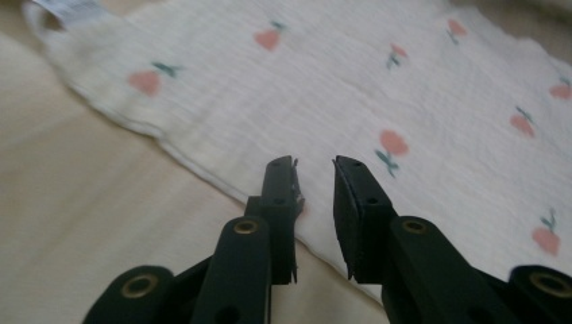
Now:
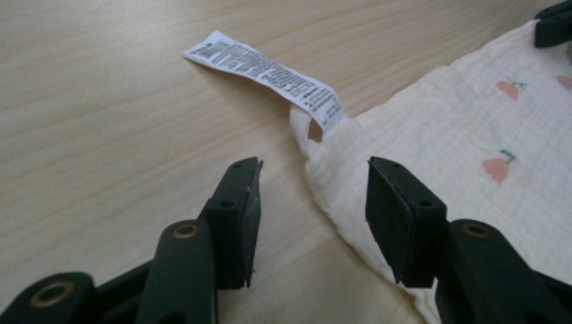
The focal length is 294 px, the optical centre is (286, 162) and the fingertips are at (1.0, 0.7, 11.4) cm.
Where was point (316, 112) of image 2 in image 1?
[53, 5]
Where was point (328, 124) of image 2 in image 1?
[73, 16]
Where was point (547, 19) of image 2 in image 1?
out of view
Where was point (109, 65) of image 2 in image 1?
out of view
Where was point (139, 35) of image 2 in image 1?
out of view
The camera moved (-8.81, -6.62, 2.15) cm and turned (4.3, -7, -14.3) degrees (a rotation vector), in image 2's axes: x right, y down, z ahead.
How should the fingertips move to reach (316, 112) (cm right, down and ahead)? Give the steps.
Match in image 1: (53, 5)
Lens distortion: small
With the camera's turn undone = (53, 5) rotated by (-4.3, 7, 14.3) degrees = (151, 0)
Parallax in x = 151 − 316 = -165 px
Pixels from centre = 151 − 286 = -135 px
Depth = (focal length × move right − pixels from centre × move ahead) ÷ parallax = (294 × (-8.81) − (-135) × 2.15) ÷ (-165) = (-2590.14 − (-290.25)) ÷ (-165) = -2299.89 ÷ (-165) = 13.9 cm
Right of the camera = (x − centre x) × depth ÷ focal length = (316 − 286) × 13.9 ÷ 294 = 1.4 cm
Down from the camera = (y − centre y) × depth ÷ focal length = (112 − 162) × 13.9 ÷ 294 = -2.4 cm
Offset = (right, down, depth) − fingertips = (1.4, -2.4, 13.9) − (1.0, 0.7, 11.4) = (0.4, -3.1, 2.5) cm
Between the fingers? no
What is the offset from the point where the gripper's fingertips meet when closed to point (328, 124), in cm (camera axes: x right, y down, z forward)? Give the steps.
Match in image 1: (73, 16)
Lens distortion: small
With the camera's turn undone = (73, 16) rotated by (-4.3, 7, 14.3) degrees = (164, 13)
Parallax in x = 164 − 328 = -164 px
Pixels from centre = 164 − 286 = -122 px
Depth = (focal length × move right − pixels from centre × move ahead) ÷ parallax = (294 × (-8.81) − (-122) × 2.15) ÷ (-164) = (-2590.14 − (-262.3)) ÷ (-164) = -2327.84 ÷ (-164) = 14.2 cm
Right of the camera = (x − centre x) × depth ÷ focal length = (328 − 286) × 14.2 ÷ 294 = 2.0 cm
Down from the camera = (y − centre y) × depth ÷ focal length = (124 − 162) × 14.2 ÷ 294 = -1.8 cm
Offset = (right, down, depth) − fingertips = (2.0, -1.8, 14.2) − (1.0, 0.7, 11.4) = (1.0, -2.5, 2.8) cm
Between the fingers? no
